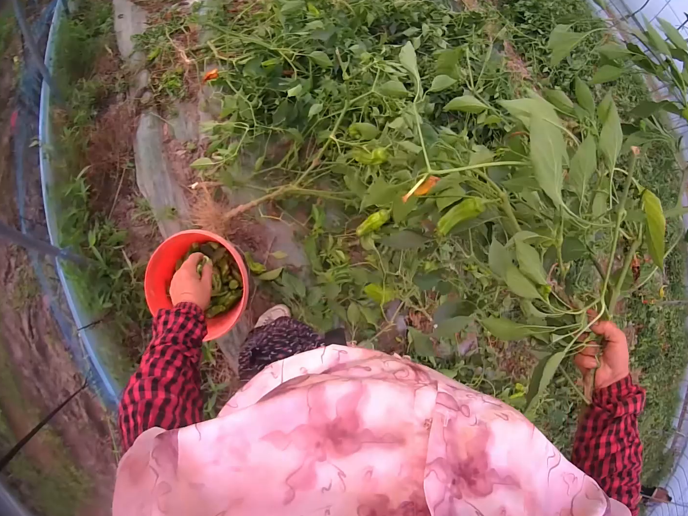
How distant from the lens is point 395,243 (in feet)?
2.18

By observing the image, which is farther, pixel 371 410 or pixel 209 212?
pixel 209 212

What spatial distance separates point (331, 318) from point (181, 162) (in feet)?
2.94

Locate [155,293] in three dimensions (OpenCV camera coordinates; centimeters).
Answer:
(-53.4, 10.0, 72.1)

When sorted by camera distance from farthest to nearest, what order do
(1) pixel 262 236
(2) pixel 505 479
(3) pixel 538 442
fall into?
(1) pixel 262 236, (3) pixel 538 442, (2) pixel 505 479

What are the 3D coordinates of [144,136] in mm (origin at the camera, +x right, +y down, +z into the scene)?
(-819, -492, 955)

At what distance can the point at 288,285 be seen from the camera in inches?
27.24

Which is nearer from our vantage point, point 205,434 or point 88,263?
point 205,434

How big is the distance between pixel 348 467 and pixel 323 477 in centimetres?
1.8

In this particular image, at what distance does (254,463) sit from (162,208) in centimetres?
108.2

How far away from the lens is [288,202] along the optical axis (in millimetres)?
1142

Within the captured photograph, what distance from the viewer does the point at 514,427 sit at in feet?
0.59

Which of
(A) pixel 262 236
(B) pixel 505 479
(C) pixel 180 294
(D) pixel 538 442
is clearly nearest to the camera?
(B) pixel 505 479

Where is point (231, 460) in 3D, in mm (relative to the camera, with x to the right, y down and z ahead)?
(-85, 149, 173)

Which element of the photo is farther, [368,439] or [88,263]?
[88,263]

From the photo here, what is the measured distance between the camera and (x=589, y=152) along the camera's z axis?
0.27 metres

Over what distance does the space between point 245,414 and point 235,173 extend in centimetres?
95.7

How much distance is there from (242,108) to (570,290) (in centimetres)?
112.0

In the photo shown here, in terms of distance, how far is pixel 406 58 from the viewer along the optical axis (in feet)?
1.22

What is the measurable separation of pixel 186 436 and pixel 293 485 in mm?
91

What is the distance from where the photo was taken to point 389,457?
161mm

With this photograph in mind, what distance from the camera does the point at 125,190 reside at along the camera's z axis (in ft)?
3.18

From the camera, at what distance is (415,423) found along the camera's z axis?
7.41 inches
